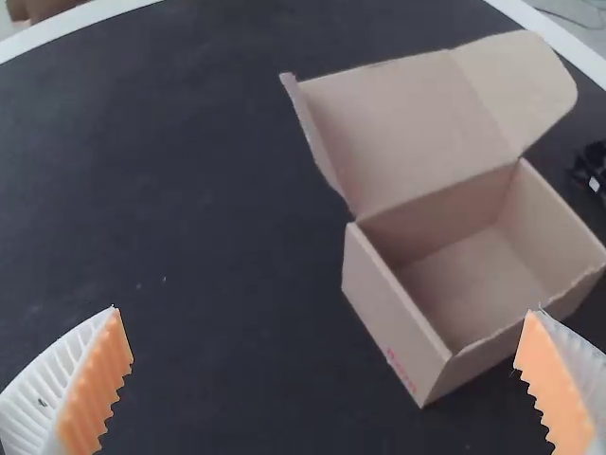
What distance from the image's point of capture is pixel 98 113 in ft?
1.951

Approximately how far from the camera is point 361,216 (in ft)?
1.220

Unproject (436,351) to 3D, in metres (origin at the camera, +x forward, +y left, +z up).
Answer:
(0.307, -0.067, -0.070)

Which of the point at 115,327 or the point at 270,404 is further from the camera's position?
the point at 270,404

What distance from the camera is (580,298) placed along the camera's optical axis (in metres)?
0.392

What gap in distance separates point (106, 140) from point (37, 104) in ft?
0.591

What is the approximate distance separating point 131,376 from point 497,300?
316 millimetres

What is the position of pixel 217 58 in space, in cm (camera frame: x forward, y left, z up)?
(67.3, 15.1, 24.7)

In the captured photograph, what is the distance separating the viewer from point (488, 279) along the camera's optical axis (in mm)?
448

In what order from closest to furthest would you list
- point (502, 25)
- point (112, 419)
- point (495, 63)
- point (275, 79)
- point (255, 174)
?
point (112, 419)
point (495, 63)
point (255, 174)
point (275, 79)
point (502, 25)

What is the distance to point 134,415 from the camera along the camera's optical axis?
359 mm

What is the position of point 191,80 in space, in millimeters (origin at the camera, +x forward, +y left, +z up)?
(639, 177, 205)

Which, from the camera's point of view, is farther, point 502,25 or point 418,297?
point 502,25

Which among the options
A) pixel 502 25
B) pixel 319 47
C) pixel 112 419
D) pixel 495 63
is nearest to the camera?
pixel 112 419

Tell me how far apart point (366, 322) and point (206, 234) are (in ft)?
0.560

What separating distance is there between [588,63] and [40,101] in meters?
0.861

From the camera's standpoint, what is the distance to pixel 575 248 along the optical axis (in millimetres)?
385

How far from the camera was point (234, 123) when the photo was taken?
57.9 centimetres

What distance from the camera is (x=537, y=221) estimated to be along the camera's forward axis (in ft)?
1.378

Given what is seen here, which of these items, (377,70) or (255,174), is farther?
(255,174)

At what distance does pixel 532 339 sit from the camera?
12.0cm

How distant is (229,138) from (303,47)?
0.216 m

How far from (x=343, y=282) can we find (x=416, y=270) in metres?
0.069
